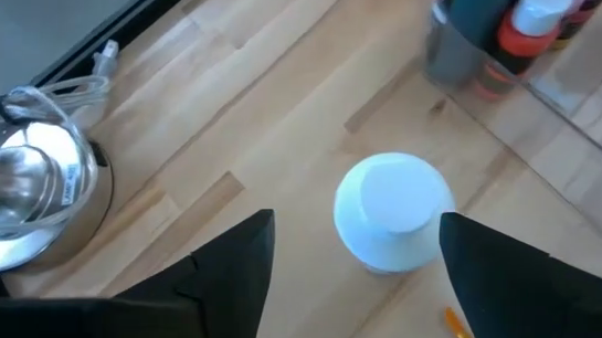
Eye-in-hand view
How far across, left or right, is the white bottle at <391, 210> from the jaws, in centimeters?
Looks like 1.2 centimeters to the right.
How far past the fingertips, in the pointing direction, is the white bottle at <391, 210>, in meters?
0.013 meters ahead.
